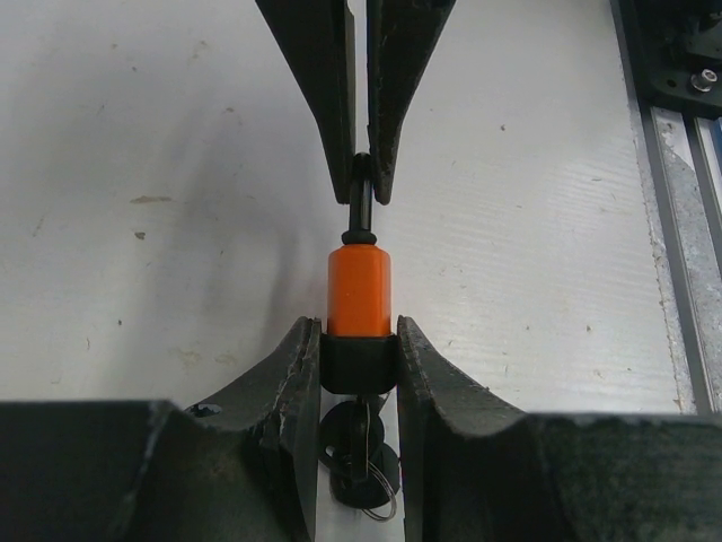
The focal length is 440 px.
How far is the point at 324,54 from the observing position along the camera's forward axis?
0.10m

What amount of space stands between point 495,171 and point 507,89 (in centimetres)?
5.7

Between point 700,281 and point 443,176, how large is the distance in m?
0.14

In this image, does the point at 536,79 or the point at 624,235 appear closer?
the point at 624,235

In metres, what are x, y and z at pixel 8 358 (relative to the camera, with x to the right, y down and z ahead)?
(-0.119, 0.028, 0.148)

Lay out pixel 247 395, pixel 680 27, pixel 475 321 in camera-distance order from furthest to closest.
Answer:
pixel 680 27
pixel 475 321
pixel 247 395

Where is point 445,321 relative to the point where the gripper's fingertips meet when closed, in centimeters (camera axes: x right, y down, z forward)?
(3.4, 0.1, 3.3)

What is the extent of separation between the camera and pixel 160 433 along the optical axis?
0.117 ft

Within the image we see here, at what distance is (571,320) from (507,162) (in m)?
0.08

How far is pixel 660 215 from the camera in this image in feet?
0.76

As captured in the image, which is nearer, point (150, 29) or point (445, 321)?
point (445, 321)

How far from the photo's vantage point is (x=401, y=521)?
15.1 cm

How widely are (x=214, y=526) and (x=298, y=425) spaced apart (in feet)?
0.11

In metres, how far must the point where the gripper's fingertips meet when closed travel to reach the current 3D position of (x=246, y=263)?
0.06

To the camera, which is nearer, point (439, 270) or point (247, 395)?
point (247, 395)

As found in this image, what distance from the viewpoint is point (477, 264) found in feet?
0.64

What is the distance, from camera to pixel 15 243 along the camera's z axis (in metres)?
0.16

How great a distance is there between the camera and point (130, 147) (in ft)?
0.61

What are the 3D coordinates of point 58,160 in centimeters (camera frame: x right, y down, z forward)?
(-12.3, -4.6, 17.7)

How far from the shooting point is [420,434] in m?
0.08

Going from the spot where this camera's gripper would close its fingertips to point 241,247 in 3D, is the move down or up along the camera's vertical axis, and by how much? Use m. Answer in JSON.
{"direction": "up", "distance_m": 0.029}

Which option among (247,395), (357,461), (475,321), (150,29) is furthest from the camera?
(150,29)

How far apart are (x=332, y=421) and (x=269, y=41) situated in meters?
0.19

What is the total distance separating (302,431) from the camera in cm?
8.6

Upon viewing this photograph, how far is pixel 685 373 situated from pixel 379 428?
15.2cm

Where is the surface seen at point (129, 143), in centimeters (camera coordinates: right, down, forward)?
(-9.9, -5.6, 18.6)

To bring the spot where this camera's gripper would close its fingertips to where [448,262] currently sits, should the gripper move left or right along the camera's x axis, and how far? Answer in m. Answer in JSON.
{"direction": "right", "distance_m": 0.038}
